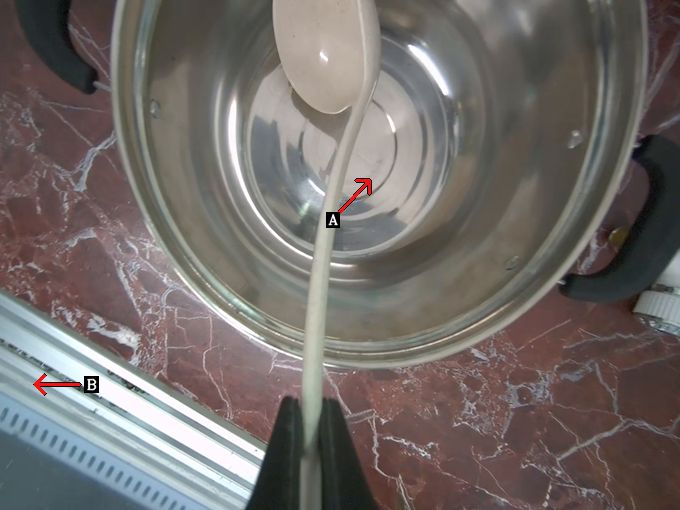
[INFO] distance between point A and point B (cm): 39.0
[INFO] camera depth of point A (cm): 26.5
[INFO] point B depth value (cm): 27.0
